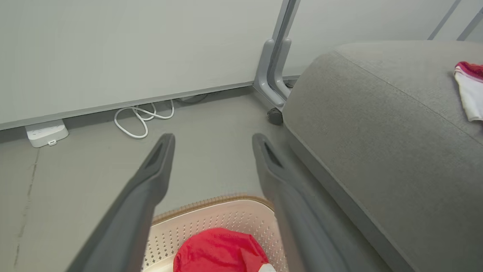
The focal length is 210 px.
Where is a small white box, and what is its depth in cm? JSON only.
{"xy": [48, 132], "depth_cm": 56.3}
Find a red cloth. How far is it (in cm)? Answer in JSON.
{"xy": [221, 257], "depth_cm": 35.7}
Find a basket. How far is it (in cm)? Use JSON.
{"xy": [241, 213], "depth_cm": 38.0}
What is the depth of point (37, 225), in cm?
41.9
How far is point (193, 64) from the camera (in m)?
0.637
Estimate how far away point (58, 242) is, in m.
0.402
